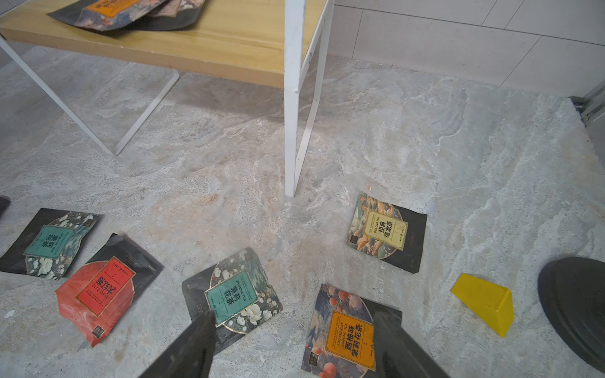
How much distance separates the camera from the point at (429, 287) (cm)?
24.4

How much distance separates the camera from the yellow wedge at (484, 303) (cm)?
21.9

How much distance separates the camera from the orange tea bag at (350, 333) (cm)?
22.1

How much distance separates the camera from the point at (80, 104) (cm)?
40.0

How much distance separates the camera from the point at (218, 325) (cm)?
22.5

